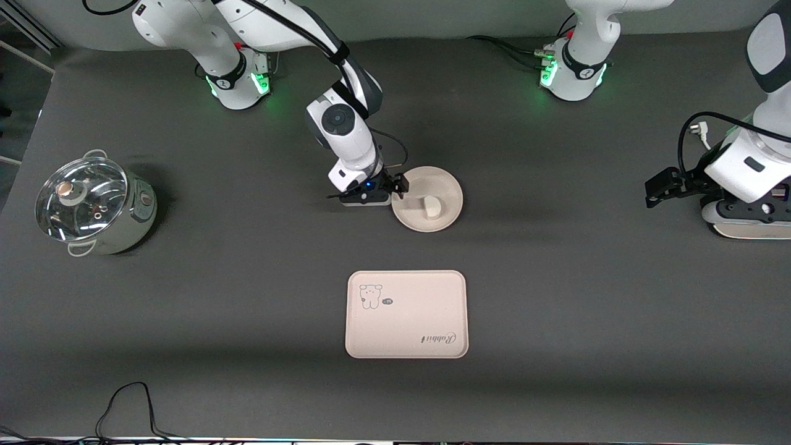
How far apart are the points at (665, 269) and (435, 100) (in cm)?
78.3
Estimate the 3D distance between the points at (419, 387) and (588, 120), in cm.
90.1
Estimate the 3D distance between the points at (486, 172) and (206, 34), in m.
0.828
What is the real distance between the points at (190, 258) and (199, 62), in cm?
53.3
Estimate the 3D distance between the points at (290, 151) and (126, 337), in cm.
65.7
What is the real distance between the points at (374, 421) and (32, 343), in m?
0.910
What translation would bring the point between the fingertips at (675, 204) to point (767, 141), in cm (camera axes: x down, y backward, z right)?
-6.2, 21.4, -4.3
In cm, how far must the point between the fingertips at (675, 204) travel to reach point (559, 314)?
42.6
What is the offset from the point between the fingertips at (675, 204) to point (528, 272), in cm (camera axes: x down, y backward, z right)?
16.2, -37.5, -12.3
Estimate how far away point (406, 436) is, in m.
0.932
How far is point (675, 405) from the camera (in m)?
0.924
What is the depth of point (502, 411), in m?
0.941
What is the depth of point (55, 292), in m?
1.092
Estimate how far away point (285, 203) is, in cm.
115.1
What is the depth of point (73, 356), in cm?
102.9
